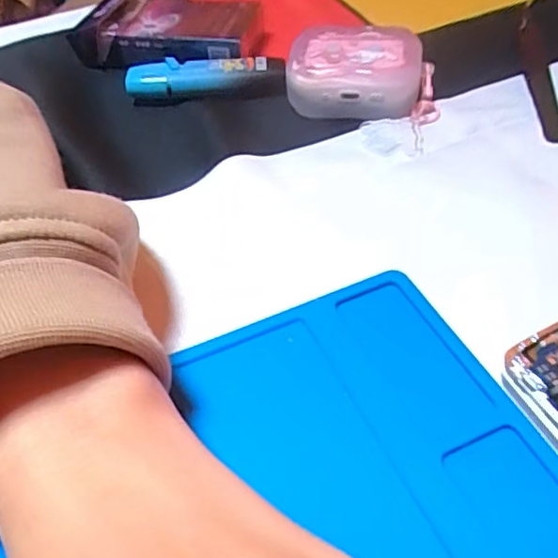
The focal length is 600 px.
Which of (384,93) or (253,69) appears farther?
(253,69)

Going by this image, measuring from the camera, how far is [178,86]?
315 mm

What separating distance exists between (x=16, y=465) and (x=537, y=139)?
24.9 centimetres

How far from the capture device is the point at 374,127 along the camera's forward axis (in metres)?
0.285

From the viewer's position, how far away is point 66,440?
14.0cm

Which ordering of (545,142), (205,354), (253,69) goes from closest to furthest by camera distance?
(205,354), (545,142), (253,69)

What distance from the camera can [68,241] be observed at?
162 millimetres

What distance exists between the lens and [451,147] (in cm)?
27.2

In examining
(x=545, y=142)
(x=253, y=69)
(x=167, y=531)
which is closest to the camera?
(x=167, y=531)

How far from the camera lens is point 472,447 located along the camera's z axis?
0.561 feet

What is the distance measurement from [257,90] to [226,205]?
0.229ft

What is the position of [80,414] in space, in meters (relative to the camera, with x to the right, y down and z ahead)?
(-0.048, 0.033, 0.144)

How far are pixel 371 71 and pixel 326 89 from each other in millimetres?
23

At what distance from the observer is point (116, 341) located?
5.96 inches

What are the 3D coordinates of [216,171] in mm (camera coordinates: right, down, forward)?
(-28, -48, 268)

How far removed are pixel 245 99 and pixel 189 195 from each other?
0.074m

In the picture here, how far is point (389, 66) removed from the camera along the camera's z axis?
0.280 meters

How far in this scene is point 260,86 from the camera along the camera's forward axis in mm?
312

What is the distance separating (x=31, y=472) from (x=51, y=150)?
0.135 metres

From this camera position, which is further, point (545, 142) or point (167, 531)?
point (545, 142)

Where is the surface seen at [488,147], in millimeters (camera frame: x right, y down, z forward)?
(96, -60, 272)

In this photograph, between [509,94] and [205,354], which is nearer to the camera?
[205,354]

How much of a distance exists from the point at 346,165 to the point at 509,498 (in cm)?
16.0
